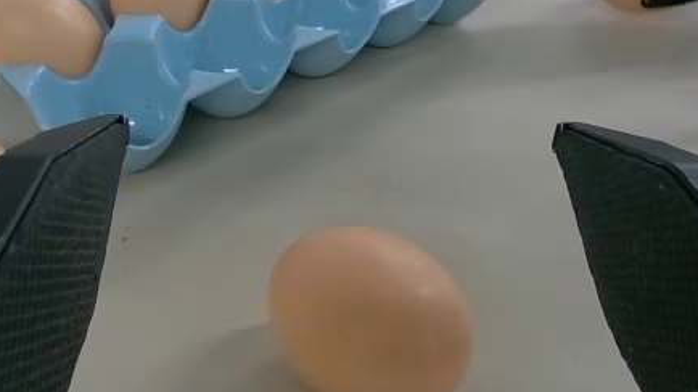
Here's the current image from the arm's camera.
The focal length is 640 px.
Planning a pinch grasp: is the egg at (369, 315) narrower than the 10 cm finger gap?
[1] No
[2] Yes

[2]

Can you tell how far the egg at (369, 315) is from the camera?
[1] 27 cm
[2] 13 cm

[2]

